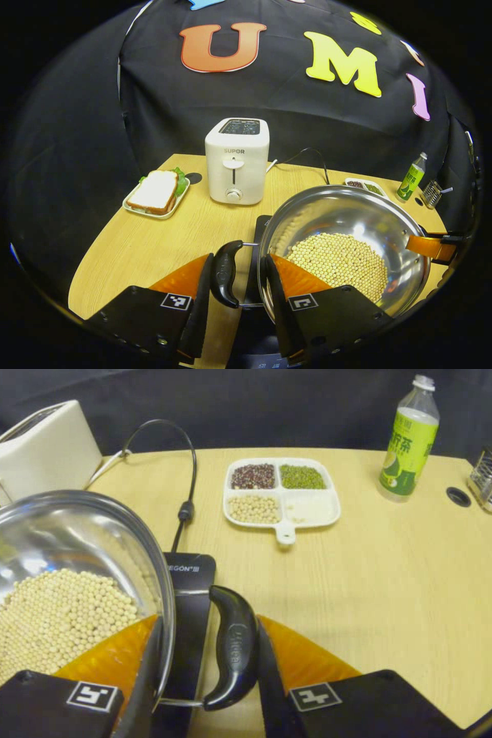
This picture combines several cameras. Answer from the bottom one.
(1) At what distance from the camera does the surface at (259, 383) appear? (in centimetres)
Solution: 46.5 centimetres
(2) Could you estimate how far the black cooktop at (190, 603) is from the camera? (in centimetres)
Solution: 21.4 centimetres
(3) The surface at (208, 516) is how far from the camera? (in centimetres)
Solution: 36.5 centimetres
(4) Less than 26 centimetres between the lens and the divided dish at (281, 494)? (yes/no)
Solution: no
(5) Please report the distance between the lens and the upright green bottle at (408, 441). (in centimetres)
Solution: 28.5 centimetres
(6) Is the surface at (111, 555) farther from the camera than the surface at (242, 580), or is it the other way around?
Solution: the surface at (242, 580)
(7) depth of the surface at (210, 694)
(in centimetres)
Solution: 10.8 centimetres
